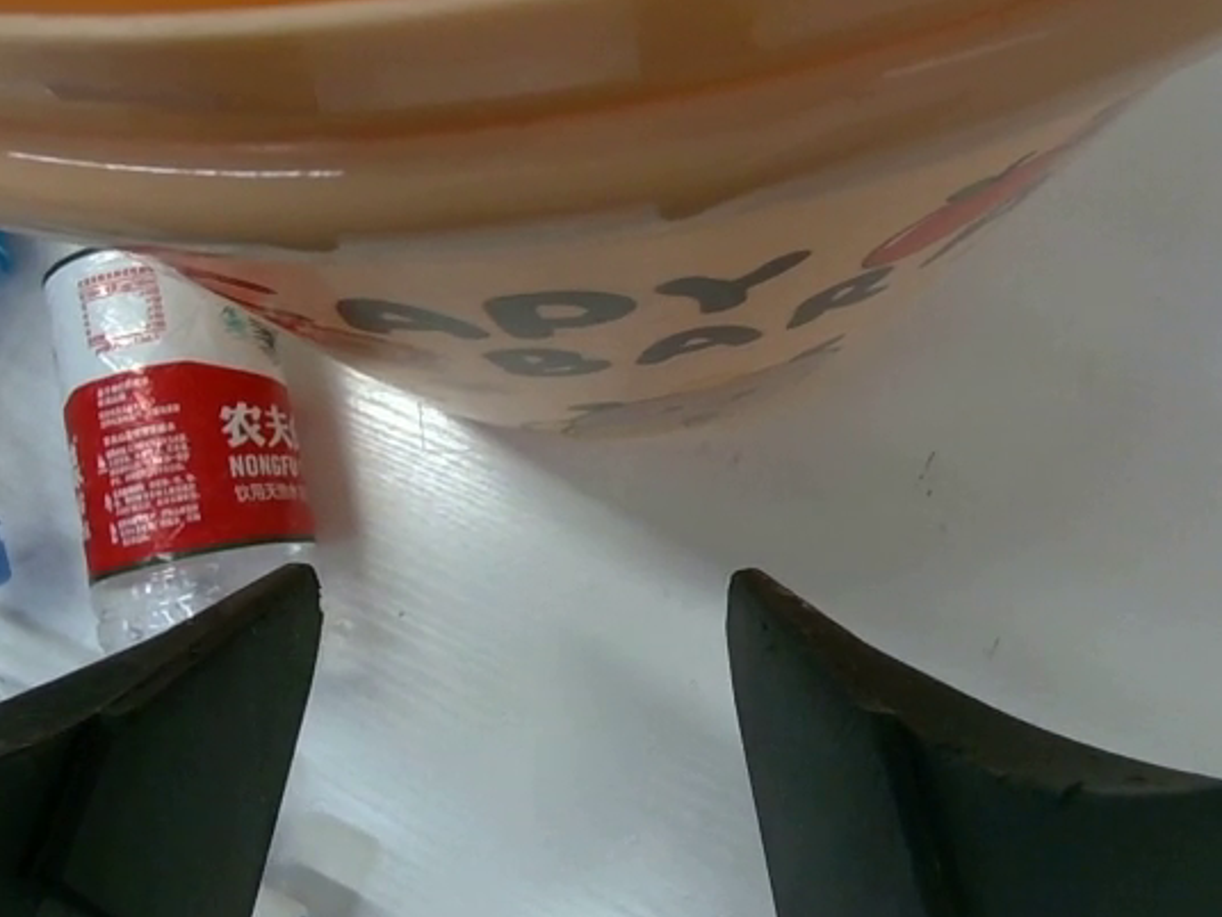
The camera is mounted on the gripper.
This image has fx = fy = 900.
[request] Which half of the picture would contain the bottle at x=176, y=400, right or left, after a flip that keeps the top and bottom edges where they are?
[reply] Right.
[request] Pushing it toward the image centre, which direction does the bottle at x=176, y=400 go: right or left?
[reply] Right.
